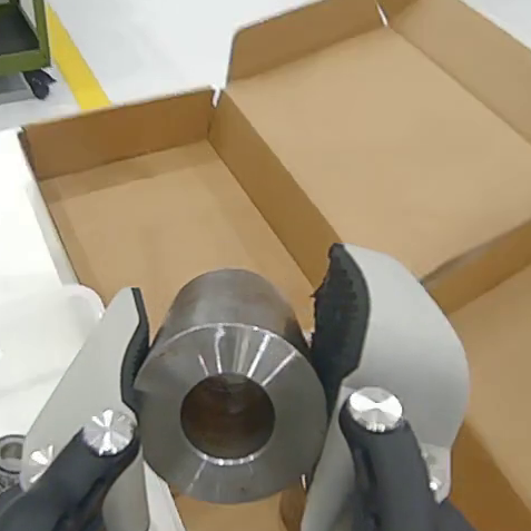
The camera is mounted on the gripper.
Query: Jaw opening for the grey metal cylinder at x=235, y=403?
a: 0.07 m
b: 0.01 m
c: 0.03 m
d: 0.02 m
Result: c
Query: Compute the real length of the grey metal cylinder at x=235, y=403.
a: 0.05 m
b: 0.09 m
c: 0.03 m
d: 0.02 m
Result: a
